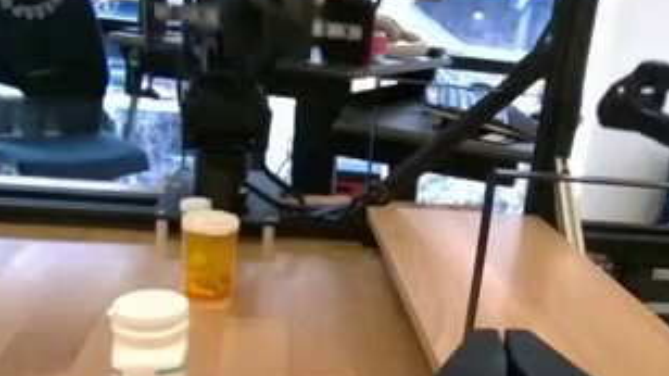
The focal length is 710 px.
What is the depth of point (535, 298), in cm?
56.2
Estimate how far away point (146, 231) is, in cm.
72.7
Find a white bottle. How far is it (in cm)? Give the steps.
Location: (150, 314)
Opposite edges: (114, 373), (185, 373)
Span in the image = 185 - 114 = 71 px
Actual span ≈ 3.6 cm
Depth = focal length * actual span / span in the image = 710 * 3.6 / 71 = 36.0 cm
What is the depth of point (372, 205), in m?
0.773
